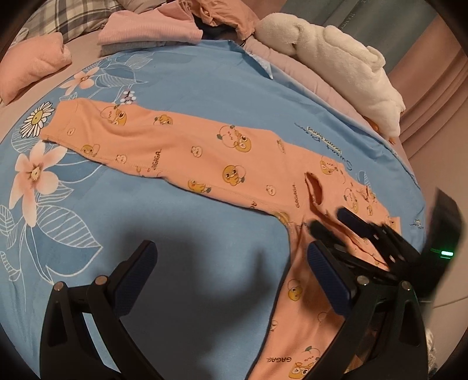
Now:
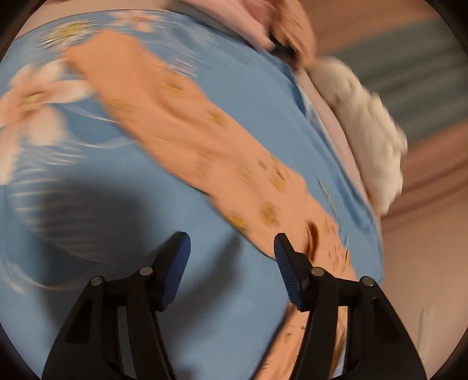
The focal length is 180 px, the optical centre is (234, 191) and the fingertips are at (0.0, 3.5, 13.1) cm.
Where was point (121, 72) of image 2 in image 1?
[81, 127]
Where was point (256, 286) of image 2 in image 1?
[238, 241]
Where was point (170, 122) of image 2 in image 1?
[123, 141]
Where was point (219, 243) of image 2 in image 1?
[187, 209]
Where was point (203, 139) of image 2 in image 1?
[151, 141]
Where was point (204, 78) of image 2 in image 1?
[150, 95]
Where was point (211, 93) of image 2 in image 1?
[159, 103]
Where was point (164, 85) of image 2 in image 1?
[115, 118]
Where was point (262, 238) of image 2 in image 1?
[232, 194]
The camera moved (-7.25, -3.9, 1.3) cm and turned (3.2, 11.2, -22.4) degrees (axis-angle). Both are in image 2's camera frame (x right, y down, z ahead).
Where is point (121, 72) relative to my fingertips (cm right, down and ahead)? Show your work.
In image 1: (81, 127)
Lens distortion: too large to triangulate
Depth by eye ≈ 10.9 cm
Right of the camera ≈ -10.0 cm
Down from the camera ≈ -10.5 cm
From the fingertips = (right, down, depth) − fingertips = (-10.0, -10.5, 10.9) − (0.0, 3.5, 13.1) = (-10.0, -14.0, -2.2) cm
Would the fingertips close on that exact spot? no
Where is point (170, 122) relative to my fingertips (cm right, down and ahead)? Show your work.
In image 1: (123, 141)
Lens distortion: too large to triangulate
Depth by eye ≈ 13.8 cm
Right of the camera ≈ -5.5 cm
Down from the camera ≈ -5.9 cm
From the fingertips = (right, down, depth) − fingertips = (-5.5, -5.9, 13.8) − (0.0, 3.5, 13.1) = (-5.5, -9.4, 0.7) cm
Would the fingertips close on that exact spot? no
